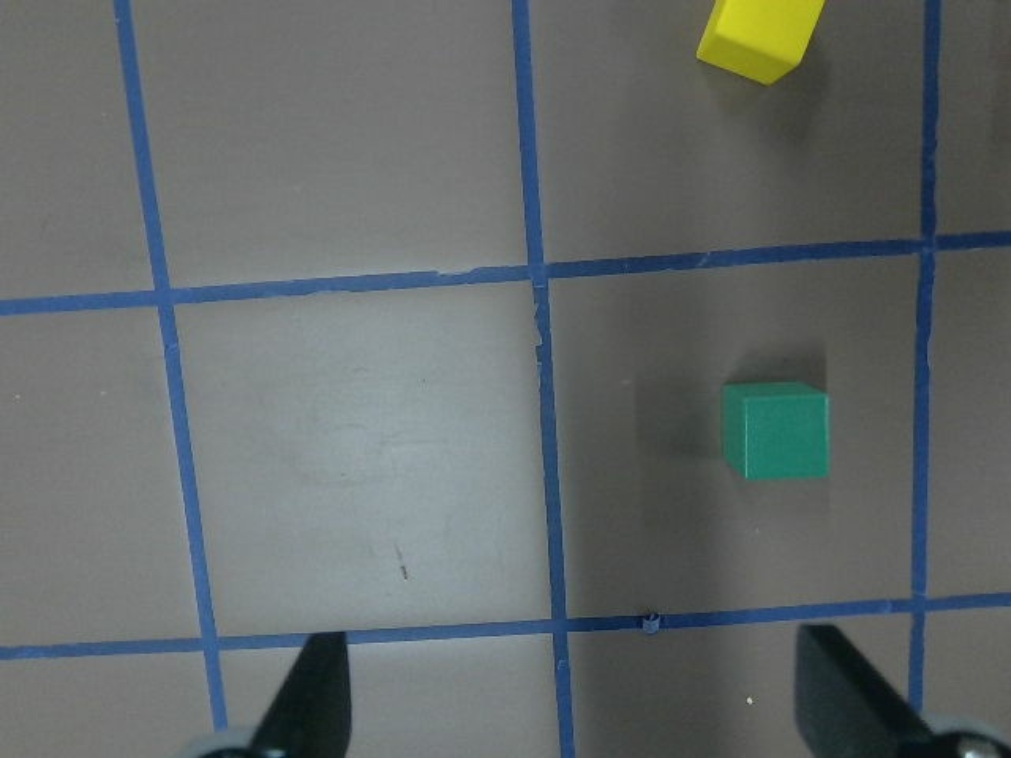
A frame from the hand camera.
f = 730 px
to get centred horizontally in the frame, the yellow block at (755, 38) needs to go left.
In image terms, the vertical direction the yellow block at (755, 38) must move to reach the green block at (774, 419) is down.
